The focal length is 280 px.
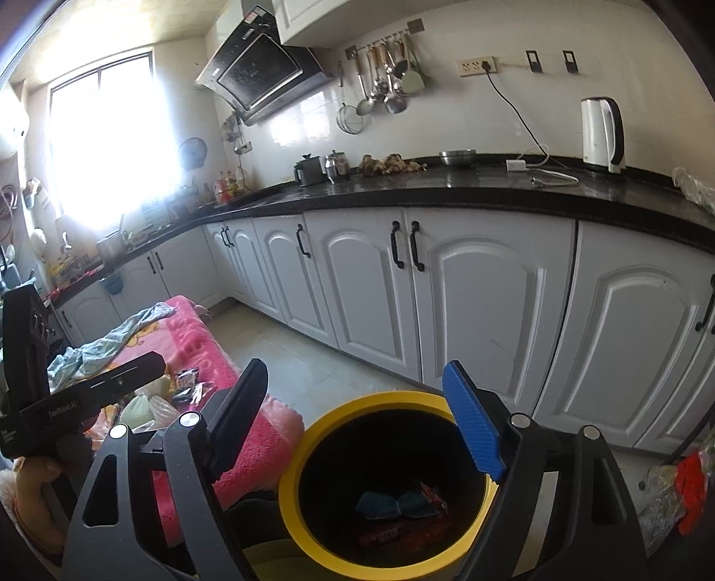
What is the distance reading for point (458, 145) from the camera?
0.918m

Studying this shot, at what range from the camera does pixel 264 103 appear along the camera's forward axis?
1.350 meters

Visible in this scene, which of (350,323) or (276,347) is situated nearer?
(350,323)

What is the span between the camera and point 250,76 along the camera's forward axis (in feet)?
3.827

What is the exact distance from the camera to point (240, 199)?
1.399 metres

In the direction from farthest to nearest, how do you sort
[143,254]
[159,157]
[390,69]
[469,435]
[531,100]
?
[159,157] → [143,254] → [390,69] → [531,100] → [469,435]

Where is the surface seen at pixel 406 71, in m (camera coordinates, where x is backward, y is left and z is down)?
(-0.801, -0.202, -0.873)

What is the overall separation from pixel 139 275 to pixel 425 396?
1855 mm

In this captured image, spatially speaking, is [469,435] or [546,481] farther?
[546,481]

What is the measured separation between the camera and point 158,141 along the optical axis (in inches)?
64.69

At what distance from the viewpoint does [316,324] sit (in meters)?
1.189

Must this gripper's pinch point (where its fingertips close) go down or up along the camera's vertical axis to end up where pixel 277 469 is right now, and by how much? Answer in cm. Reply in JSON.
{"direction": "down", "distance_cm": 17.5}

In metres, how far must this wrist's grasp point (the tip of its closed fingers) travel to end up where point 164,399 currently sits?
0.399

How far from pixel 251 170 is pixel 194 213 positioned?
58.8 cm

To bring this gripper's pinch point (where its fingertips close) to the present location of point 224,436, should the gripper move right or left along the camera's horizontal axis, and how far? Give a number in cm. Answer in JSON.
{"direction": "left", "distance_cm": 4.6}

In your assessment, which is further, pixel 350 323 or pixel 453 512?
pixel 350 323

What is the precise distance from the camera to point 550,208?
0.374m

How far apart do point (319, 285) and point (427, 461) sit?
747mm

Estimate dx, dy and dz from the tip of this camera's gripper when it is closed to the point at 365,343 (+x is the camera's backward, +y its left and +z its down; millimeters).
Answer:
(-866, -38, 143)

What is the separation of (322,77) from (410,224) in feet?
3.479

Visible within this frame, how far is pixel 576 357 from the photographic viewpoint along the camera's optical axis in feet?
1.504

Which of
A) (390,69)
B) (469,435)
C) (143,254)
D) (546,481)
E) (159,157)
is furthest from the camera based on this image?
(159,157)

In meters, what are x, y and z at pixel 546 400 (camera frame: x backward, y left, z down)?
(-0.557, -0.510, 0.284)

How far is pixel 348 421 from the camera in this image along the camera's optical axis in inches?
14.54

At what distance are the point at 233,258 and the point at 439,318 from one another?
1.293 meters

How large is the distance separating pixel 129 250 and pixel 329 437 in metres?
1.929

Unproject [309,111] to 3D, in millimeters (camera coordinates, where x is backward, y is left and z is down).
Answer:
(-1310, 265, -1046)
